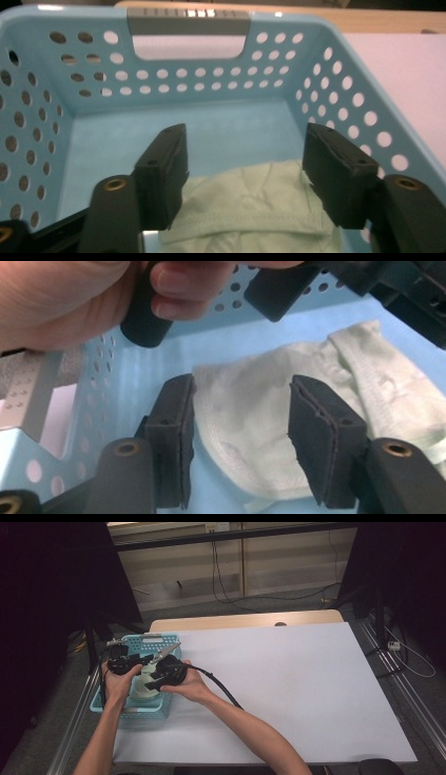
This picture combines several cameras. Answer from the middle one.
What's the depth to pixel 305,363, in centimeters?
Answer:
18.8 centimeters or so.
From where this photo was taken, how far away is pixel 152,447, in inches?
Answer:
Depth: 3.4 inches.
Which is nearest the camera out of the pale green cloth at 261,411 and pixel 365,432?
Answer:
Pixel 365,432 is nearer.
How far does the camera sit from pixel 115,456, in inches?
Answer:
Pixel 115,456 sits about 3.2 inches away.
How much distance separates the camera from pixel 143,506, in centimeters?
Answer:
Depth: 6.4 centimeters.
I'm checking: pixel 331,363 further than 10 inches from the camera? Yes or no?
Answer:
no
